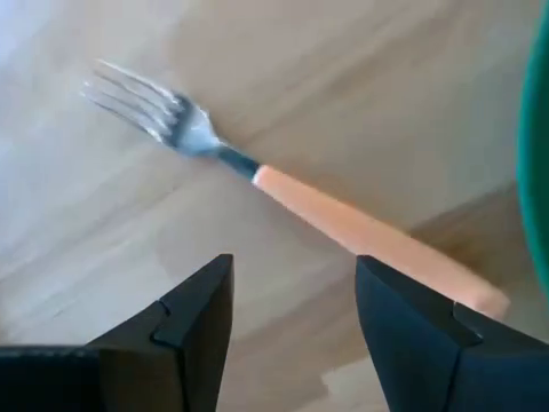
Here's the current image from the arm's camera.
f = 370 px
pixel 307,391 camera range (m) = 0.172
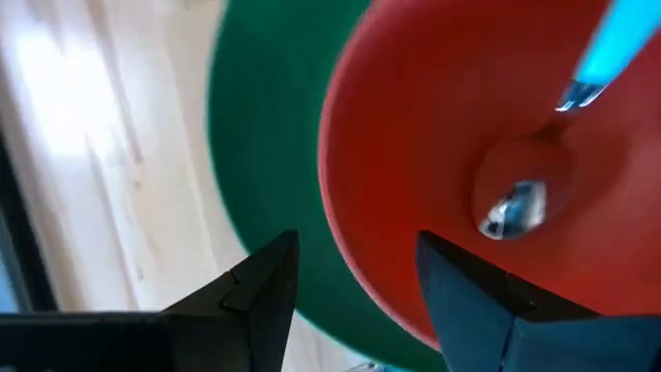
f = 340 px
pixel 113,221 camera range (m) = 0.269
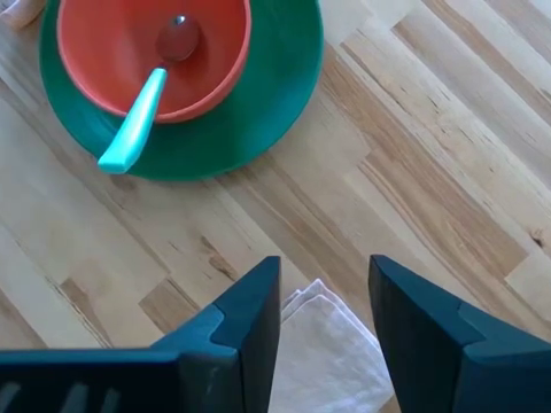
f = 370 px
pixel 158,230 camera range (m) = 0.359
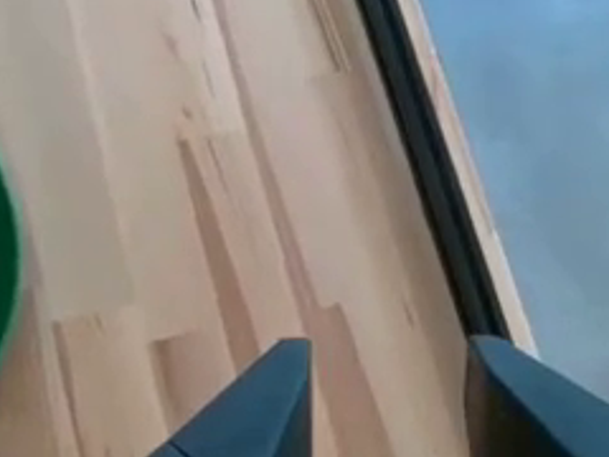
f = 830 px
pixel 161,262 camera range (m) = 0.480
